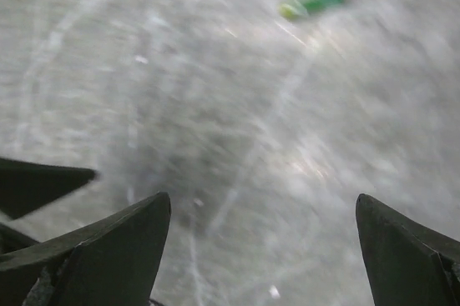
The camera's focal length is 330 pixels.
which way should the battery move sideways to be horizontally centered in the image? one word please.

Left

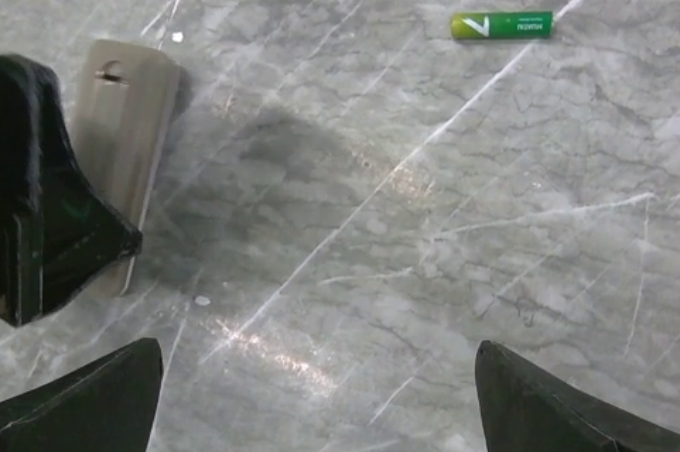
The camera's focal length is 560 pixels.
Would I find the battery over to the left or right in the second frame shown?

Right

